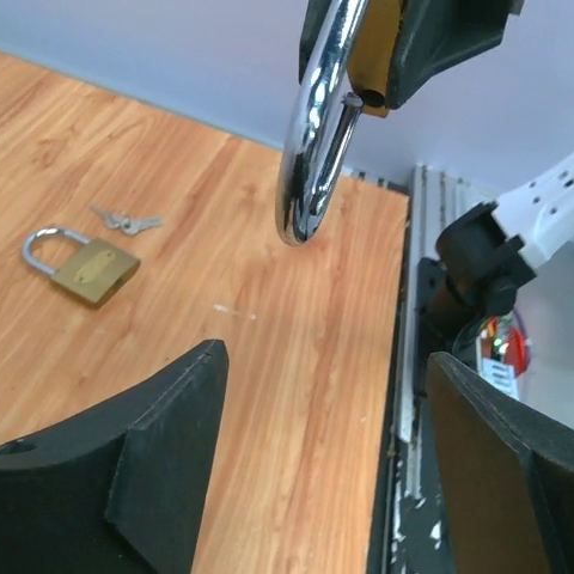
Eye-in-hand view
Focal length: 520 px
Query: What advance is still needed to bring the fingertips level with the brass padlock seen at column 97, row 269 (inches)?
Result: Along where the gripper points, the separation between its tips and the brass padlock seen at column 97, row 269 is 9 in.
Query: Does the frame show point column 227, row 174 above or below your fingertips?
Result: In the frame, point column 227, row 174 is above the fingertips.
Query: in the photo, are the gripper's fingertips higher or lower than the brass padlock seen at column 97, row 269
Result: In the photo, the gripper's fingertips appear lower than the brass padlock seen at column 97, row 269.
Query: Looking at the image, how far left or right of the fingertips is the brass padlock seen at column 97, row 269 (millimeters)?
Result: The off-center distance of the brass padlock seen at column 97, row 269 from the gripper centerline is 217 mm left.
